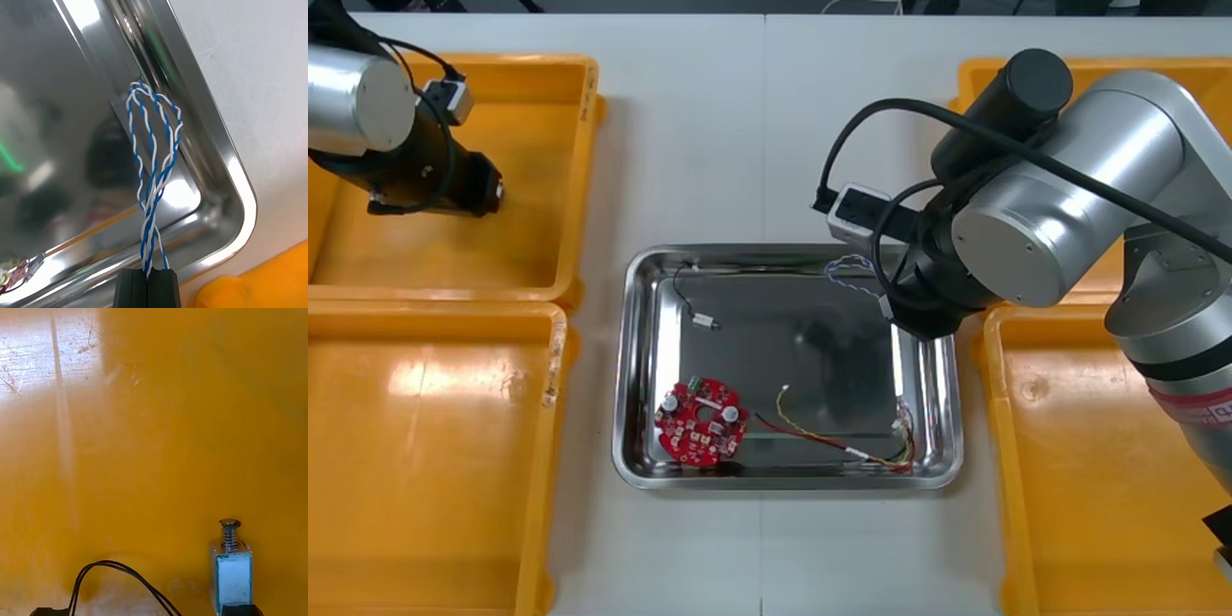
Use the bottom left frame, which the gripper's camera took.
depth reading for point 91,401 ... 102 millimeters
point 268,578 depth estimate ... 111 millimeters
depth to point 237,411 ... 101 millimeters
